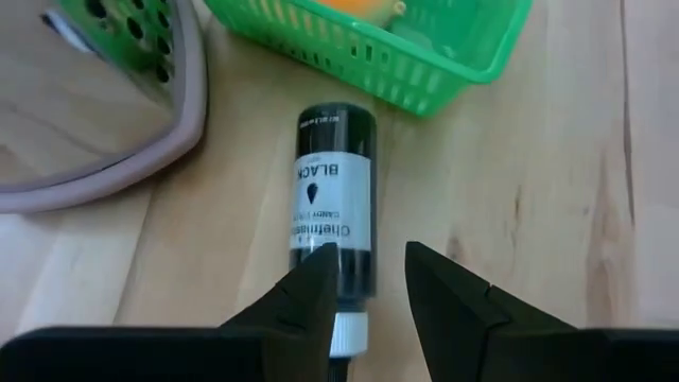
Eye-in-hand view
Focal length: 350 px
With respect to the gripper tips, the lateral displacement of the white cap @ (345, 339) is 0.9 centimeters to the left.
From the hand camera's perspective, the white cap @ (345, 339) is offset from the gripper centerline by 3.3 centimeters down.
